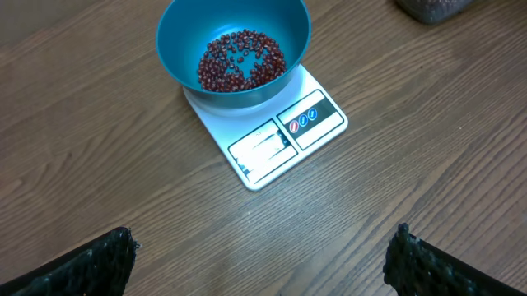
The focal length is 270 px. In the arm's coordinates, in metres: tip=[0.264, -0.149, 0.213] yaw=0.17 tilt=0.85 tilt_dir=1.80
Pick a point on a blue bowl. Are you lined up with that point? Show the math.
Blue bowl: at (196, 20)
Spot straight below the gripper: (274, 253)
Gap right in the image ~ -0.096 m
Gap up in the image ~ 0.271 m
Image right, in the arm's axes = (cos(yaw), sin(yaw)) = (cos(0.17), sin(0.17)) = (0.986, 0.169)
Image up, in the arm's axes = (-sin(yaw), cos(yaw)) = (-0.169, 0.986)
Move = gap right * image right + gap up * image up = -0.096 * (0.986, 0.169) + 0.271 * (-0.169, 0.986) = (-0.140, 0.251) m
Goal = tip + move = (0.264, -0.149) + (-0.140, 0.251) = (0.124, 0.102) m
Length of the move = sqrt((-0.140)**2 + 0.251**2) = 0.287 m
Lined up (within 0.02 m)? 0.287 >= 0.02, so no
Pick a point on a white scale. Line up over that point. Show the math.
White scale: at (268, 135)
Spot straight below the gripper: (274, 253)
Gap right in the image ~ -0.007 m
Gap up in the image ~ 0.135 m
Image right, in the arm's axes = (cos(yaw), sin(yaw)) = (cos(0.17), sin(0.17)) = (0.986, 0.169)
Image up, in the arm's axes = (-sin(yaw), cos(yaw)) = (-0.169, 0.986)
Move = gap right * image right + gap up * image up = -0.007 * (0.986, 0.169) + 0.135 * (-0.169, 0.986) = (-0.030, 0.132) m
Goal = tip + move = (0.264, -0.149) + (-0.030, 0.132) = (0.234, -0.017) m
Length of the move = sqrt((-0.030)**2 + 0.132**2) = 0.135 m
Already lined up (within 0.02 m)? 0.135 >= 0.02, so no
